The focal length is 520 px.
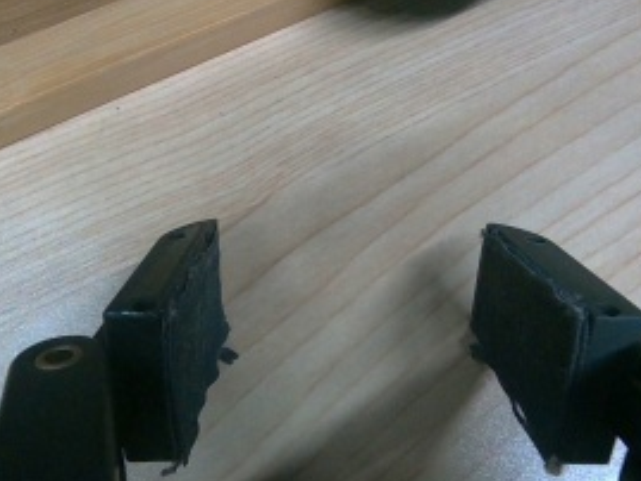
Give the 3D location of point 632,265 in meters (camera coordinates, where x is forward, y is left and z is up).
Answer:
(0.117, -0.069, -0.006)

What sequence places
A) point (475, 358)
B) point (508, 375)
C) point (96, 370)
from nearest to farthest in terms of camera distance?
point (96, 370) < point (508, 375) < point (475, 358)

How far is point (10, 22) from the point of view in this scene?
132 millimetres

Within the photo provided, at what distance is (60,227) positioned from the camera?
0.115 m

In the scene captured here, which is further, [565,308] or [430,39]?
[430,39]

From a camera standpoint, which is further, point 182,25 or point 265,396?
point 182,25

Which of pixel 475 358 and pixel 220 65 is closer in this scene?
pixel 475 358

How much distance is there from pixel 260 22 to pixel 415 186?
0.060m

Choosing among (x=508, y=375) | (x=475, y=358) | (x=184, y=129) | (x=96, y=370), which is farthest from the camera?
(x=184, y=129)

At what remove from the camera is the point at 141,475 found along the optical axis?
9.4 centimetres

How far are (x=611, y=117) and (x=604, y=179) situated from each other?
19 mm

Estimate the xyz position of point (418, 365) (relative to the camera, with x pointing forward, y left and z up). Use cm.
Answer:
(10.5, -2.0, -2.5)

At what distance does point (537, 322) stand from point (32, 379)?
0.068 meters

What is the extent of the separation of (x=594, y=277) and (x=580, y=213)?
0.051m

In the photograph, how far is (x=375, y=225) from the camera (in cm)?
11.8

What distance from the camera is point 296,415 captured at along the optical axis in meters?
0.100

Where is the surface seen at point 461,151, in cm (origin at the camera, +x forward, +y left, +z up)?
(12.8, -3.4, 2.2)

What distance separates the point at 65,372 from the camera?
6.1cm

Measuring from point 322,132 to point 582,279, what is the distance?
0.073m

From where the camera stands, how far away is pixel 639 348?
0.224 feet

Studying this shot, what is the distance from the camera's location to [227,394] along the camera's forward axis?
101 mm

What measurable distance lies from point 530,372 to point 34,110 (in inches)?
4.68

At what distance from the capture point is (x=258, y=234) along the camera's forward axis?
11.6cm
